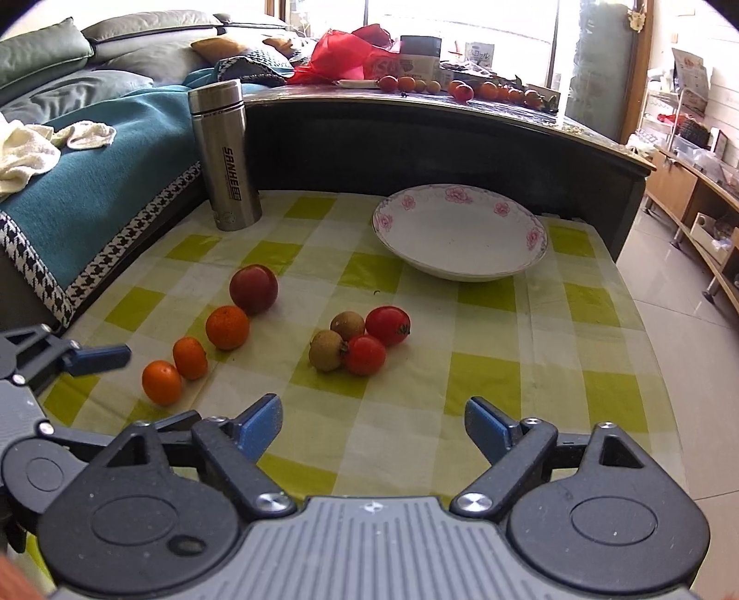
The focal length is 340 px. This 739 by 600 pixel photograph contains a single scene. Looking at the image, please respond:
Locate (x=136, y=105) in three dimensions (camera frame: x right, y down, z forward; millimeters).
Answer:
(-349, -318, 344)

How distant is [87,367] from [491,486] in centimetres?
22.1

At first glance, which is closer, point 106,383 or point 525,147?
point 106,383

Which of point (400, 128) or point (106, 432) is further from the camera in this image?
point (400, 128)

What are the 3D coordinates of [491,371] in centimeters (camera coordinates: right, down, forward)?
(9.0, 3.8, 24.9)

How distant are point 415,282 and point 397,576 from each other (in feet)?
0.981

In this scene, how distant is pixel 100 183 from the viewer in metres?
0.279

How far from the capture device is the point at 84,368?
0.154m

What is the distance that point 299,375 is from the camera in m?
0.250

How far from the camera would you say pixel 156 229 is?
401 millimetres

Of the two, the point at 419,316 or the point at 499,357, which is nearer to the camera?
the point at 499,357

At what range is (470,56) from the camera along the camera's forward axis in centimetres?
101.9

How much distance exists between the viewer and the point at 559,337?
268 mm

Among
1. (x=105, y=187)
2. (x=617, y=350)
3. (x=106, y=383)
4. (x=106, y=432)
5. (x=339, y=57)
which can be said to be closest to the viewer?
(x=106, y=432)

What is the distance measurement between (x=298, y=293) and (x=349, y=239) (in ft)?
0.334

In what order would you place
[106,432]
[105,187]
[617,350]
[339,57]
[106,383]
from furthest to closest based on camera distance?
[339,57] → [105,187] → [617,350] → [106,383] → [106,432]

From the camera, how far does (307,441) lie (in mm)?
212

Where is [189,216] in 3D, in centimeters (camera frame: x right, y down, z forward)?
(-27.0, -15.4, 44.1)

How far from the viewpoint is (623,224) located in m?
0.384

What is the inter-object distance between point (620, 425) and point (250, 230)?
43.8 cm

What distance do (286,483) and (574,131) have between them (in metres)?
0.518

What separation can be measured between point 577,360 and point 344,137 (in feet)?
1.218

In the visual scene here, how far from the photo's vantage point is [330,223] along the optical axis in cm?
40.4
